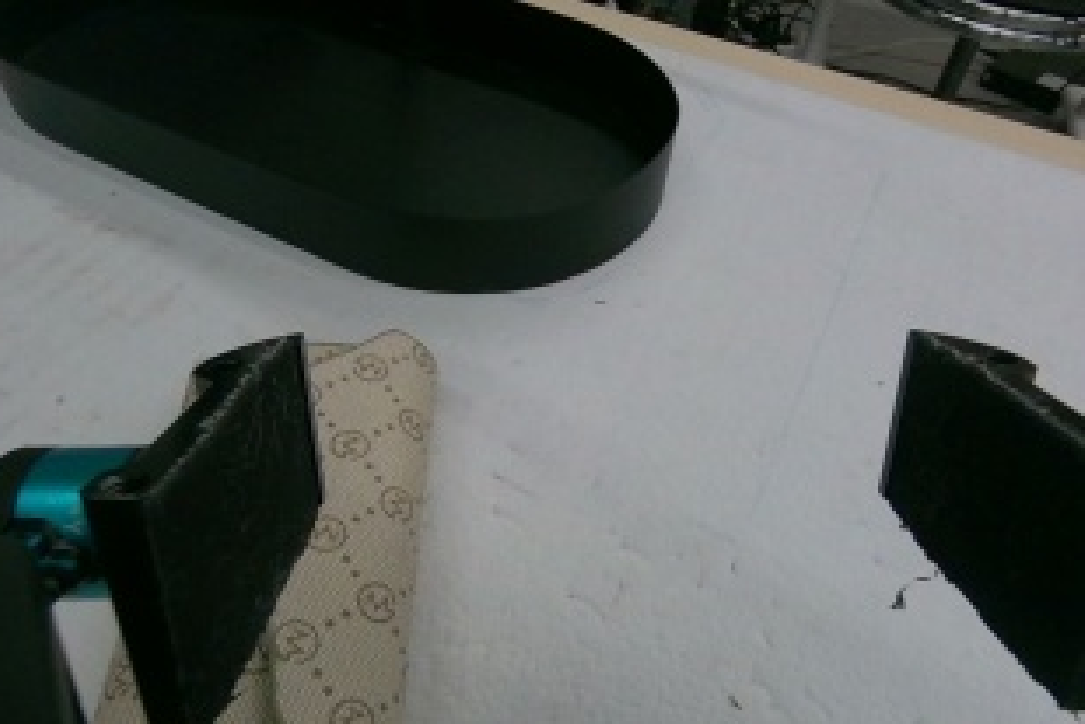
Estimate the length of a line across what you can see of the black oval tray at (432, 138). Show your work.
Actual span: about 23.0 cm
Edges: (68, 145), (670, 145)
Span in the image = 670 - 68 = 602 px
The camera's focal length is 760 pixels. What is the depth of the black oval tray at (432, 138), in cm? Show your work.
Depth = focal length * actual span / span in the image = 760 * 23.0 / 602 = 29.0 cm
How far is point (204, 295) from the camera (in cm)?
24.4
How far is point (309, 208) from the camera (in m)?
0.24
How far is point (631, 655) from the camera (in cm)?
17.5
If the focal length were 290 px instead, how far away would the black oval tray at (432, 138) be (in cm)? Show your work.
Depth = focal length * actual span / span in the image = 290 * 23.0 / 602 = 11.1 cm
